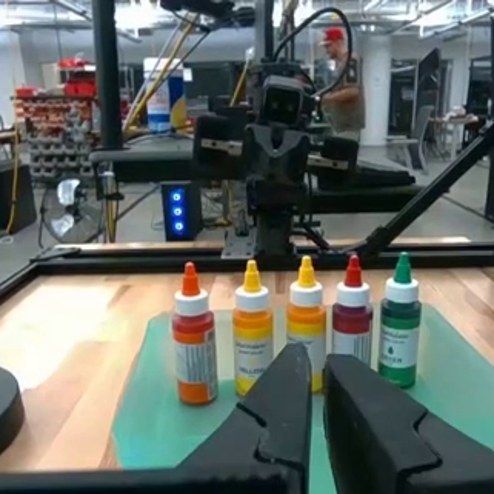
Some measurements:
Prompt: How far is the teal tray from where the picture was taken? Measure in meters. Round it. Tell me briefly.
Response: Close to 0.41 m.

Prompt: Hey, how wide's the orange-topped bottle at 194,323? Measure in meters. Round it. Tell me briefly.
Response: Roughly 0.04 m.

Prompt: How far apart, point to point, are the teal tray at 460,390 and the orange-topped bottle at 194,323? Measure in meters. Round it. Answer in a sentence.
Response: That's roughly 0.23 m.

